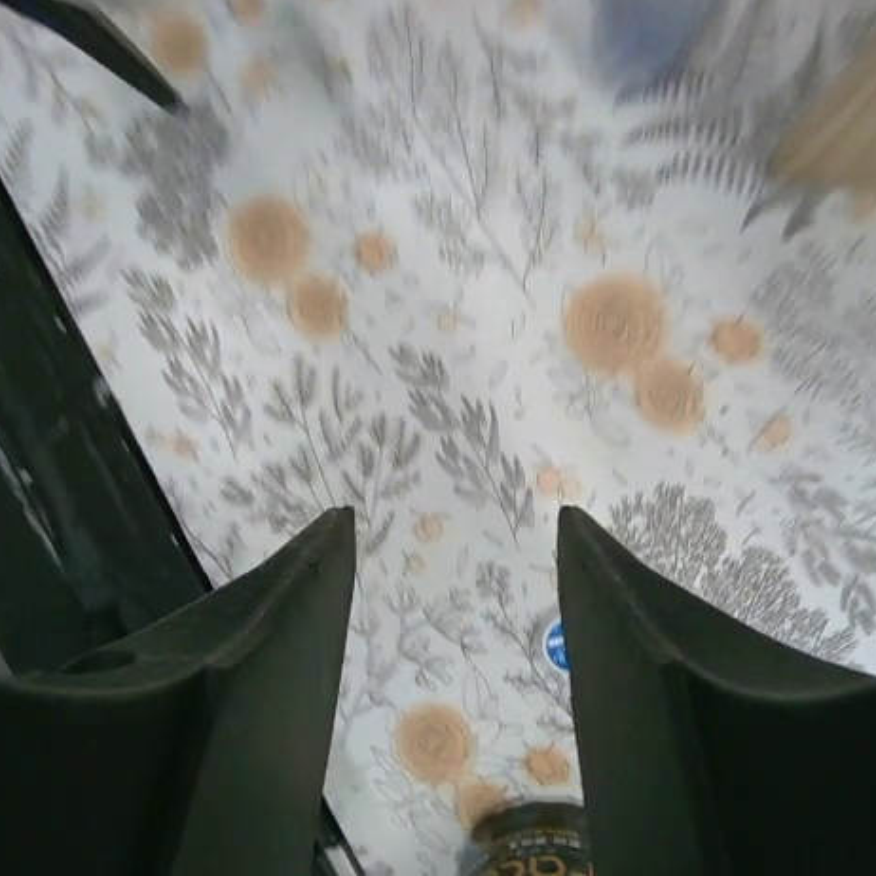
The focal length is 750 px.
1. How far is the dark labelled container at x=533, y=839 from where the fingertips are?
Roughly 24.4 centimetres.
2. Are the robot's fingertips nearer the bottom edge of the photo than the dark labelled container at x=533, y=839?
No.
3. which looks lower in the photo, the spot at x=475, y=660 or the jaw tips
The spot at x=475, y=660.
